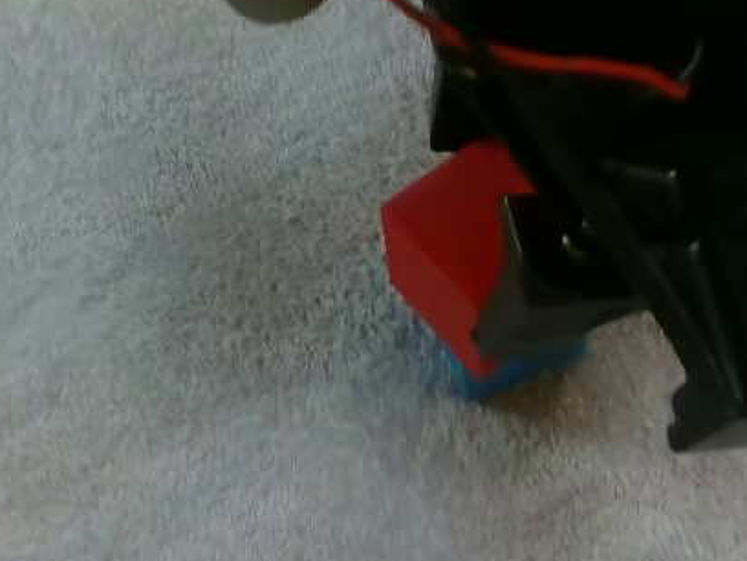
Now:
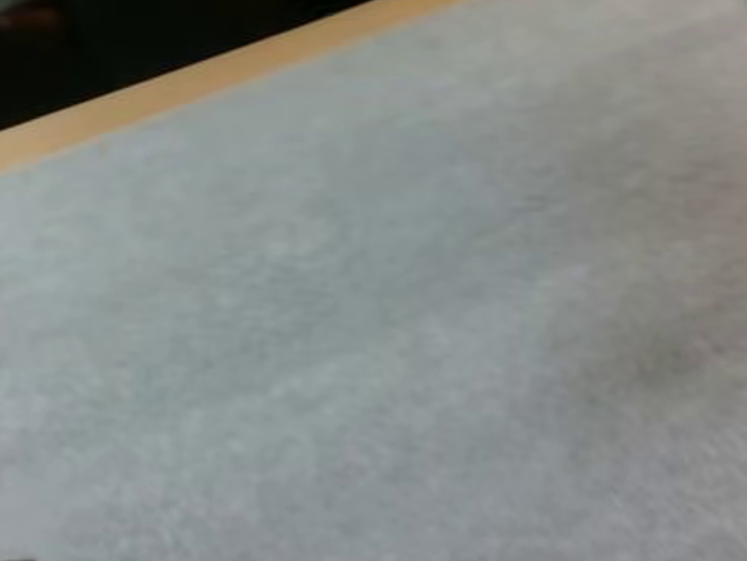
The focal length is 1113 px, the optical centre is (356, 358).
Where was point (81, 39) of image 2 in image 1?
out of view
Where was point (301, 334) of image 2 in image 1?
out of view
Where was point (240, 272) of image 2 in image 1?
out of view
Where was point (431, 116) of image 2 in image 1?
out of view
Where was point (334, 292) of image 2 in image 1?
out of view
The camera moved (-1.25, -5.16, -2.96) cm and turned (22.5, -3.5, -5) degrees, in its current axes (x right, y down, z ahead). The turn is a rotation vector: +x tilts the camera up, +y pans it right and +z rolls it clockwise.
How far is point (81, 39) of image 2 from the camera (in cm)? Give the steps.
Match in image 1: out of view, so can't triangulate
Depth by eye ≈ 80.3 cm
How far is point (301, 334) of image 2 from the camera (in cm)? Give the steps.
Match in image 1: out of view, so can't triangulate
Depth by eye ≈ 52.8 cm
